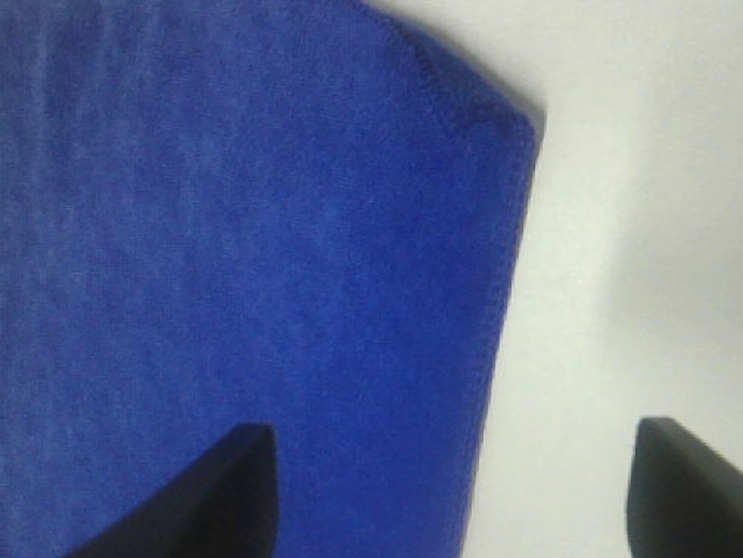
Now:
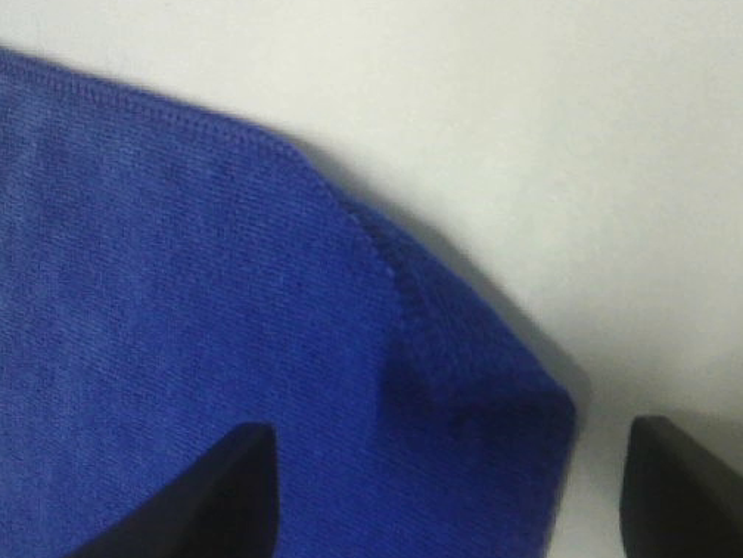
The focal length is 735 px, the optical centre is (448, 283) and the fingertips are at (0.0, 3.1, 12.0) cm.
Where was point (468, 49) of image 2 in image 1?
out of view
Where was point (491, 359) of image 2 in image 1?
[476, 96]
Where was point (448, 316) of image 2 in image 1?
[449, 73]
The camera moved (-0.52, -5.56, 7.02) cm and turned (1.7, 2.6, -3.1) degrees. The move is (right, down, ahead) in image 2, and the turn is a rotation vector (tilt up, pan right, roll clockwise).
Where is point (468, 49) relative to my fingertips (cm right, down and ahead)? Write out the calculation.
Match in image 1: out of view, so can't triangulate
Estimated depth ≈ 13.8 cm
Right of the camera = (x − centre x) × depth / focal length = (468 − 448) × 13.8 / 735 = 0.4 cm
Down from the camera = (y − centre y) × depth / focal length = (49 − 283) × 13.8 / 735 = -4.4 cm
Offset = (right, down, depth) − fingertips = (0.4, -4.4, 13.8) − (0.0, 3.1, 12.0) = (0.4, -7.5, 1.8) cm
Would the fingertips close on that exact spot? no
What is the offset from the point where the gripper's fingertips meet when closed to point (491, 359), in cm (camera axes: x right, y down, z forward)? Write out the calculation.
Match in image 1: (476, 96)
Lens distortion: small
With the camera's turn undone = (476, 96) rotated by (-1.7, -2.6, 3.1) degrees = (452, 120)
Disparity in y = 120 − 359 = -239 px
Pixels from centre = 120 − 283 = -163 px
Depth = (focal length × move down − pixels from centre × move ahead) / disparity = (735 × (-5.56) − (-163) × 7.02) / (-239) = (-4086.6 − (-1144.26)) / (-239) = -2942.34 / (-239) = 12.3 cm
Right of the camera = (x − centre x) × depth / focal length = (491 − 448) × 12.3 / 735 = 0.7 cm
Down from the camera = (y − centre y) × depth / focal length = (359 − 283) × 12.3 / 735 = 1.3 cm
Offset = (right, down, depth) − fingertips = (0.7, 1.3, 12.3) − (0.0, 3.1, 12.0) = (0.7, -1.8, 0.3) cm
Would the fingertips close on that exact spot? maybe
